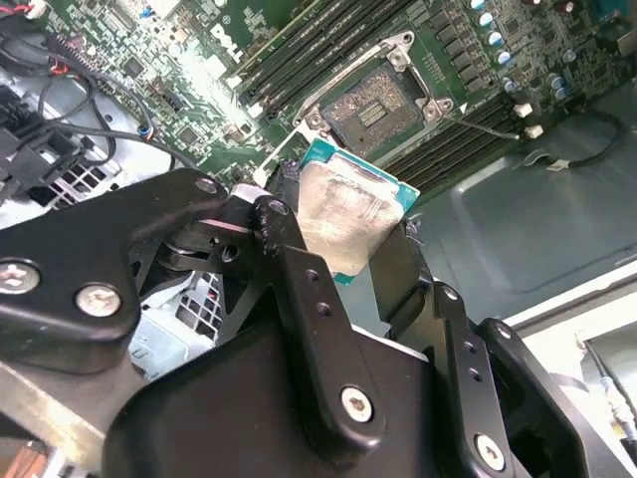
How far from the camera would you say the cpu seen at [343, 211] is, in mm? Answer: 146 mm.
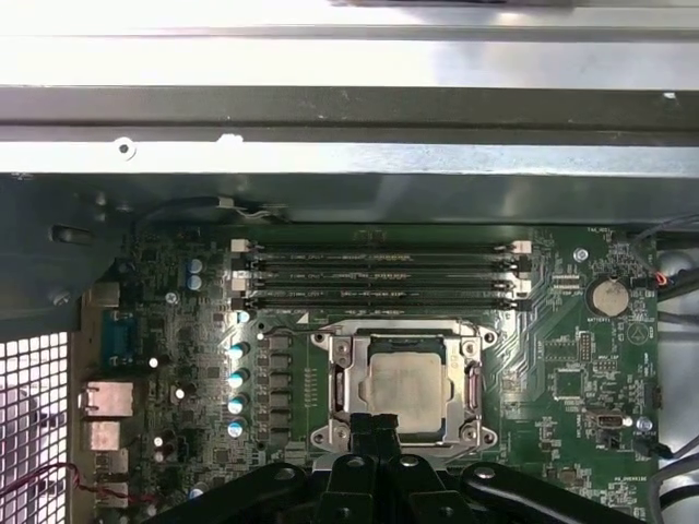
How far from the camera would you say the spot at pixel [129, 98] is, in mm? Answer: 91 mm.
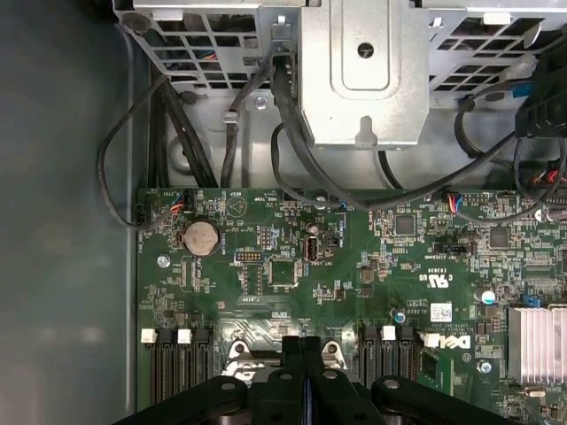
How far from the camera would you say the ribbed heatsink seen at [533, 340] is, in mm? Answer: 202 mm.
